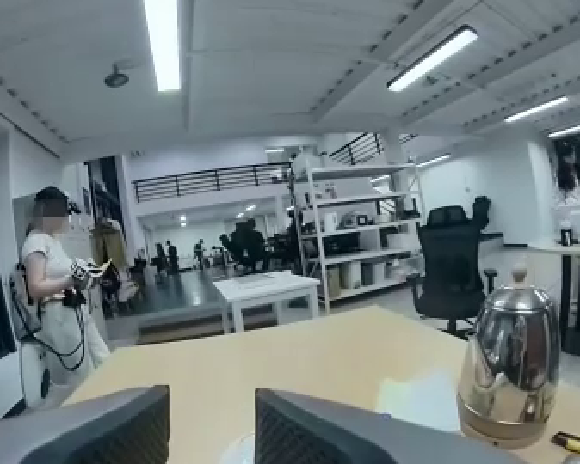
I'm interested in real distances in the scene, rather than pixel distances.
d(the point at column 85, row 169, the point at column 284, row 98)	3.37 meters
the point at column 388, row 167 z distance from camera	3.85 meters
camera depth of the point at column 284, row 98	3.34 meters
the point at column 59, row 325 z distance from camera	0.91 meters
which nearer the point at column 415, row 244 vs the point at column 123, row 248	The point at column 123, row 248
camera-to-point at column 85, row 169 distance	3.39 meters
